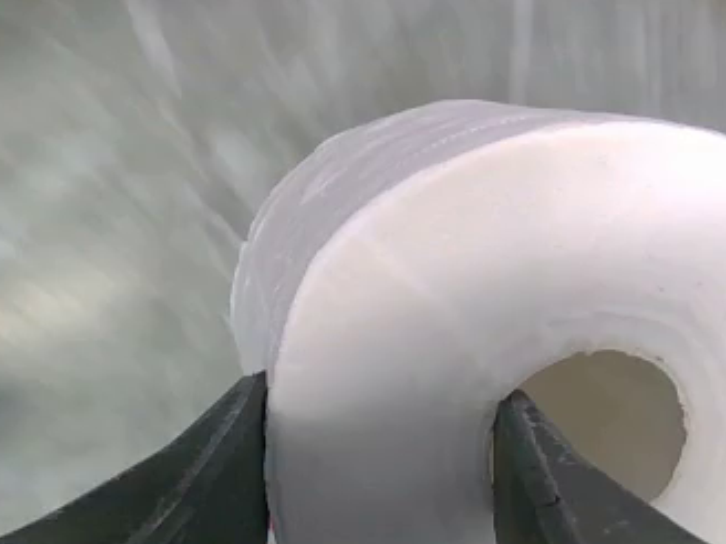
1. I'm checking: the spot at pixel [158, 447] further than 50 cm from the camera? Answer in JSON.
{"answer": false}
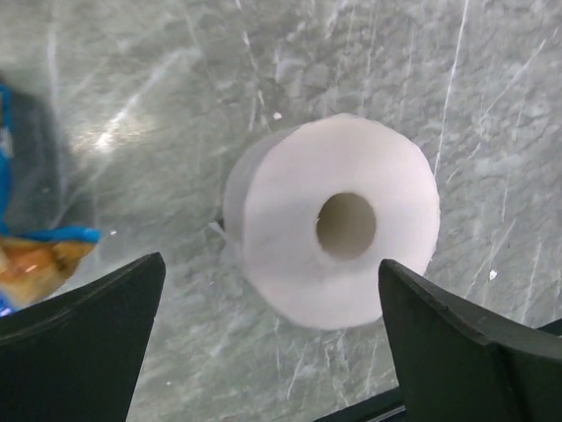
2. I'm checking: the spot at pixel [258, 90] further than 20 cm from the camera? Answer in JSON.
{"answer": true}
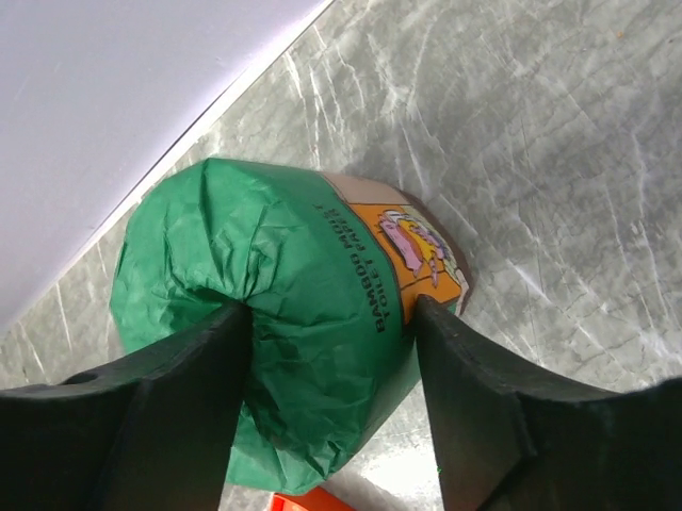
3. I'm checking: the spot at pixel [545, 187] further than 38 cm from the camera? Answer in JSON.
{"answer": false}
